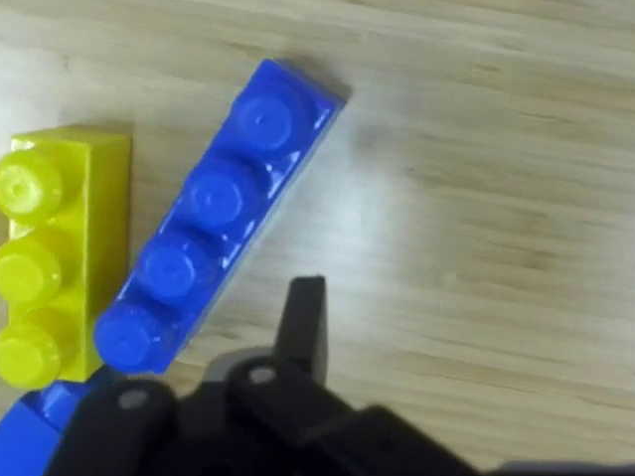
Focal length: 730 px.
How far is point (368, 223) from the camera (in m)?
0.306
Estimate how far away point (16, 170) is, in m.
0.256
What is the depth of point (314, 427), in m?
0.097
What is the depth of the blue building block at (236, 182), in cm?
26.4
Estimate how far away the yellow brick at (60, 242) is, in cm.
27.9
